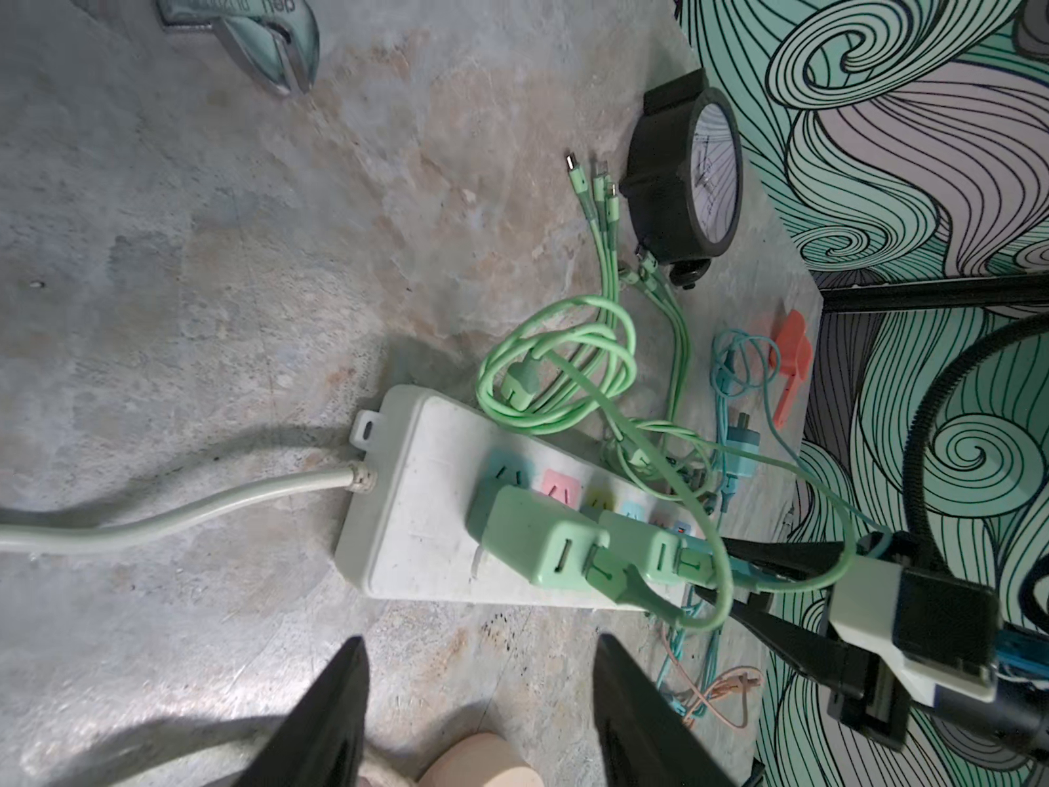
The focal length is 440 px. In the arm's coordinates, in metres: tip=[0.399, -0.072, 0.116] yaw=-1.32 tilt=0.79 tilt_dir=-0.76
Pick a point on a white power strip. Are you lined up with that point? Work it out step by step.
White power strip: pixel (406, 553)
Where the gripper would land if lowered vertically: (300, 526)
Offset right in the image ≈ 0.031 m
Offset up in the image ≈ -0.009 m
Image right, in the arm's axes = (cos(yaw), sin(yaw)) = (cos(-1.32), sin(-1.32)) = (0.248, -0.969)
Image up, in the arm's axes = (-sin(yaw), cos(yaw)) = (0.969, 0.248)
Move = offset right × image right + offset up × image up = 0.031 × (0.248, -0.969) + (-0.009) × (0.969, 0.248) = (-0.001, -0.032) m
Goal = tip + move = (0.399, -0.072) + (-0.001, -0.032) = (0.398, -0.104) m
Length of the move = √((-0.001)² + (-0.032)²) = 0.032 m
Lined up (within 0.02 m)? 0.032 ≥ 0.02, so no
